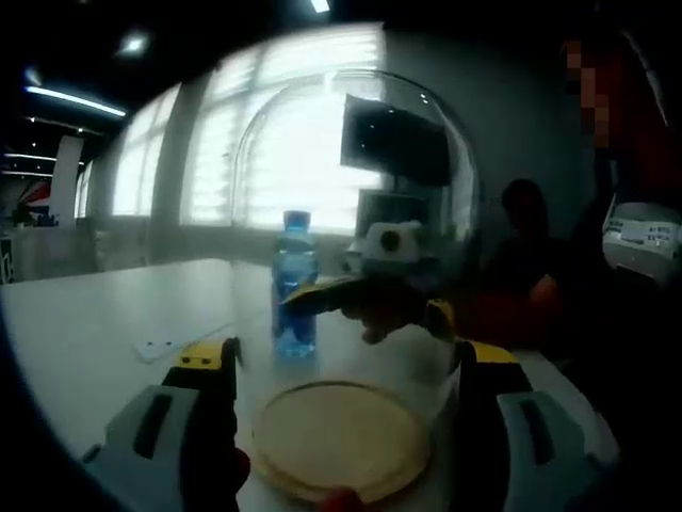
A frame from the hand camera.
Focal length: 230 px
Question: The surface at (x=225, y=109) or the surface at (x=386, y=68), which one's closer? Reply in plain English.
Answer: In this photo, of the surface at (x=386, y=68) and the surface at (x=225, y=109), the one closer to the camera is the surface at (x=386, y=68).

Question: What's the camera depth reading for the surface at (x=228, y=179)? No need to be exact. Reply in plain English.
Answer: Seen from the camera, the surface at (x=228, y=179) lies at a depth of 1.6 m.

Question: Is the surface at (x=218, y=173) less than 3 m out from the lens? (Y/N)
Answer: Y

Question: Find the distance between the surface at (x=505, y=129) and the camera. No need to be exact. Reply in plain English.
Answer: The picture puts the surface at (x=505, y=129) at a depth of 1.0 m.

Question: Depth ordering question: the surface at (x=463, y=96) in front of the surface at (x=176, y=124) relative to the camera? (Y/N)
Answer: Y

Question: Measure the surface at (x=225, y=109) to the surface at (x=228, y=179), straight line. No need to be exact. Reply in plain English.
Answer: The estimated distance from the surface at (x=228, y=179) to the surface at (x=225, y=109) is 0.8 m.

